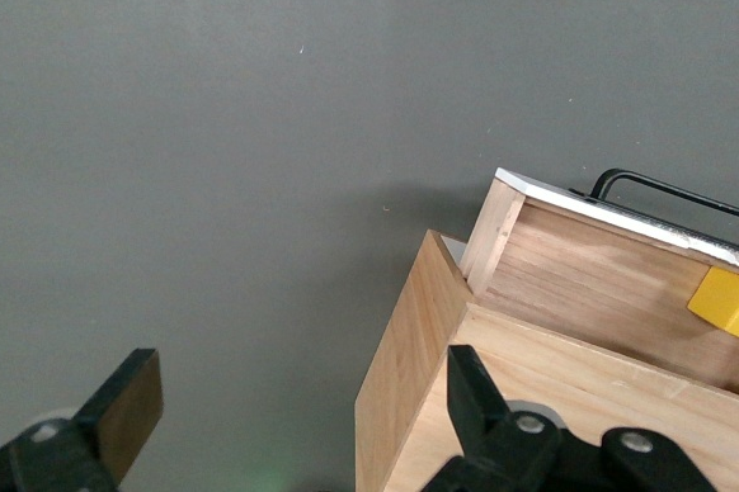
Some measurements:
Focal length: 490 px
**Question:** Measured only along the gripper's pointing direction, how far away from the fingertips is the block seen at 716,298?
**Answer:** approx. 26.6 cm

**Question:** Measured only along the gripper's pointing direction, how far away from the fingertips is the box seen at 417,364?
**Answer:** approx. 28.0 cm

**Question:** Q: lateral offset of the box seen at 417,364 from the end effector's fingertips.
**Answer:** right: 8.4 cm

**Question:** Looking down from my wrist, is the block seen at 716,298 off to my left? Answer yes or no.
**Answer:** no

